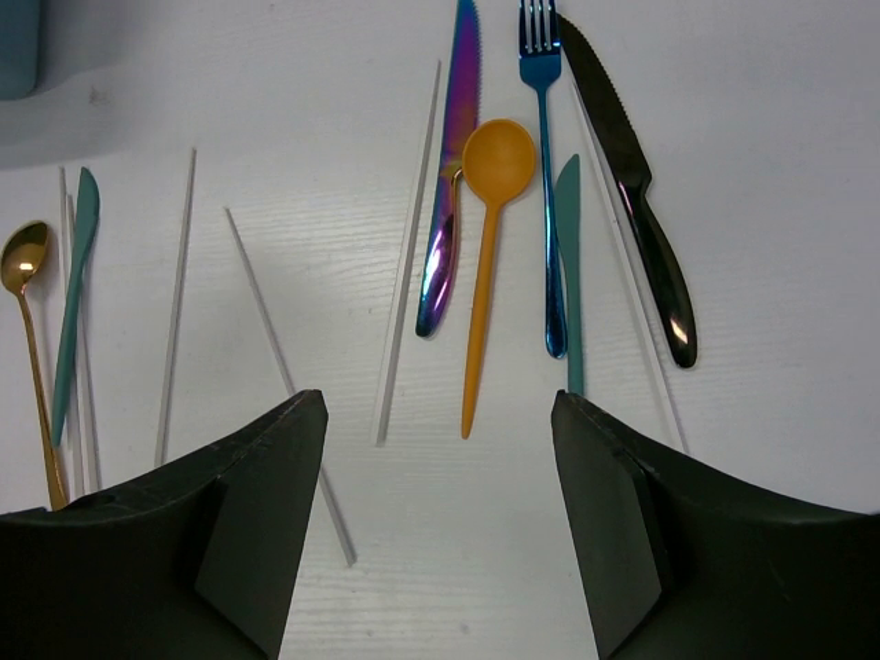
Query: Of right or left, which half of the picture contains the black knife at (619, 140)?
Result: right
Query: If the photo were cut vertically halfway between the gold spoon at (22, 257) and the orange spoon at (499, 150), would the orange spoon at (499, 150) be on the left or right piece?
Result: right
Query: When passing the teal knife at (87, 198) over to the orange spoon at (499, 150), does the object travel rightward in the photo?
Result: yes
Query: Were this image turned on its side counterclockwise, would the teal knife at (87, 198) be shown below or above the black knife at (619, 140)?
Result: below
